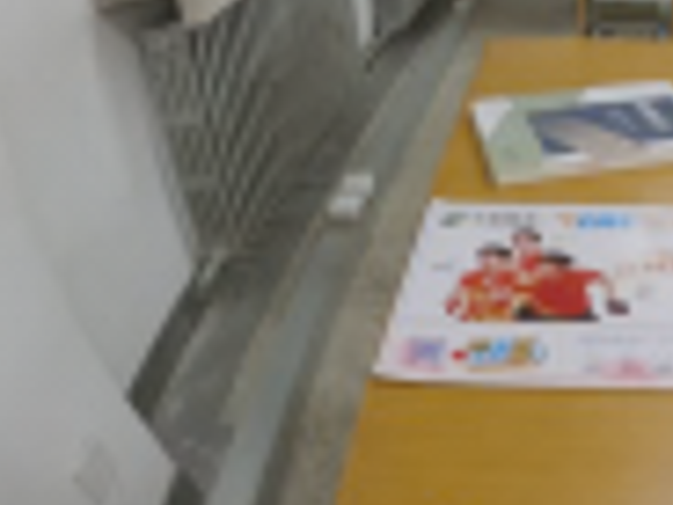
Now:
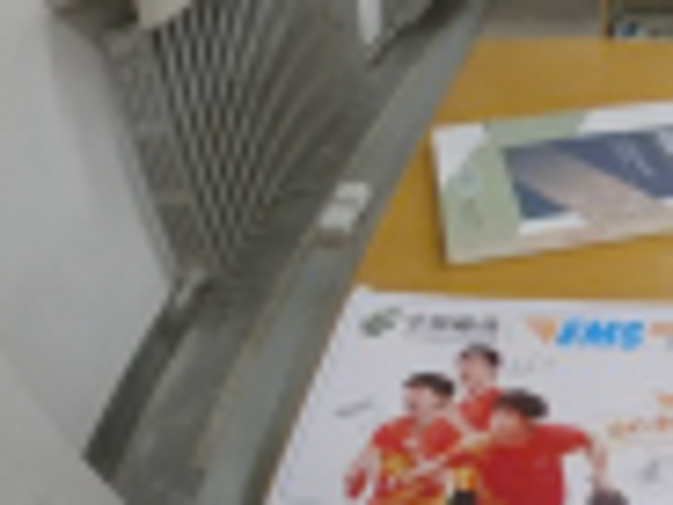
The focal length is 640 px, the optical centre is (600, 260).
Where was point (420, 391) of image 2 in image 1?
[488, 255]
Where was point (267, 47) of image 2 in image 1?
[280, 49]
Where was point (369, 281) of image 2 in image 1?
[441, 196]
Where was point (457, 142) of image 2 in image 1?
[491, 110]
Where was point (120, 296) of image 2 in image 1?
[151, 271]
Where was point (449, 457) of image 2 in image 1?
[513, 288]
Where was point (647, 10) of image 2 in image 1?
[620, 17]
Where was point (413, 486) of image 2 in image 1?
[490, 303]
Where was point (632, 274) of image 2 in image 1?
[624, 189]
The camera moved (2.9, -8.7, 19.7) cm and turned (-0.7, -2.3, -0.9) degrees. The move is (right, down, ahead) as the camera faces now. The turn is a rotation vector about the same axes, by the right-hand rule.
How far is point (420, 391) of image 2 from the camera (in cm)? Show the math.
Match in image 1: (488, 255)
Lens distortion: too large to triangulate
Depth ≈ 34.8 cm
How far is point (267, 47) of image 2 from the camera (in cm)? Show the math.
Match in image 1: (280, 49)
Lens distortion: too large to triangulate
Depth ≈ 157.6 cm
